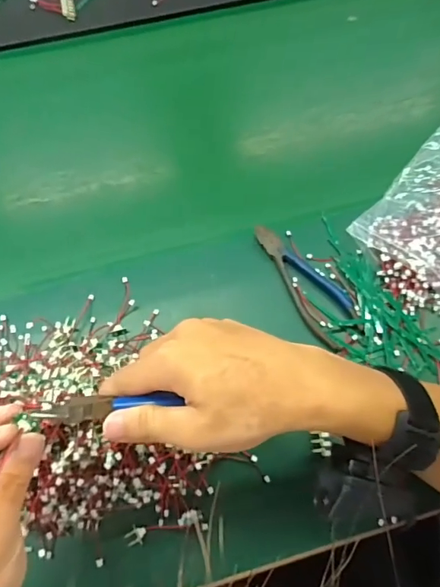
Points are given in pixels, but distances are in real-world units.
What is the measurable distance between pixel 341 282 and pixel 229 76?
349 mm

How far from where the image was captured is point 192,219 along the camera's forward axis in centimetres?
70.7

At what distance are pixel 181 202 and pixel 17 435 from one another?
50.2 cm

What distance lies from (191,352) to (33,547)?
0.801 feet

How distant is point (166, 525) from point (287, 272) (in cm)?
25.1

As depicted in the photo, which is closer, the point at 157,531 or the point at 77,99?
the point at 157,531

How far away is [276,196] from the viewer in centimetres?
65.4

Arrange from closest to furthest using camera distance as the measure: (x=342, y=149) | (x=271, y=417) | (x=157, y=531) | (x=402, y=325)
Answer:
(x=271, y=417), (x=157, y=531), (x=402, y=325), (x=342, y=149)

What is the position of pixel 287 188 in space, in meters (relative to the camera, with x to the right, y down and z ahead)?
(0.096, -0.148, 0.643)

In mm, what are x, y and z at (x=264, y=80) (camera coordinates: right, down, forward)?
(60, -286, 618)

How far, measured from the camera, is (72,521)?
375mm

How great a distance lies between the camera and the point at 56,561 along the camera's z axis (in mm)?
368

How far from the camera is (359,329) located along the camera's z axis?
0.428 m

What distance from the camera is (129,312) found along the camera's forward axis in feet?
1.485

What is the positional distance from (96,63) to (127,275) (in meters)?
0.344

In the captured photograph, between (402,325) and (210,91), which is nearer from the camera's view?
(402,325)

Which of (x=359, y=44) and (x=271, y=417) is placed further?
(x=359, y=44)

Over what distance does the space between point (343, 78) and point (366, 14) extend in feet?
0.435

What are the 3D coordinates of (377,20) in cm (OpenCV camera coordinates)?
(21.9, -37.8, 63.2)

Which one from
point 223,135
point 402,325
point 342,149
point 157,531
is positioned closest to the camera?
point 157,531

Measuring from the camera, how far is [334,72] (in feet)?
1.962

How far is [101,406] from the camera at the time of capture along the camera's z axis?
27.2 centimetres

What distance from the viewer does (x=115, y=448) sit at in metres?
0.359
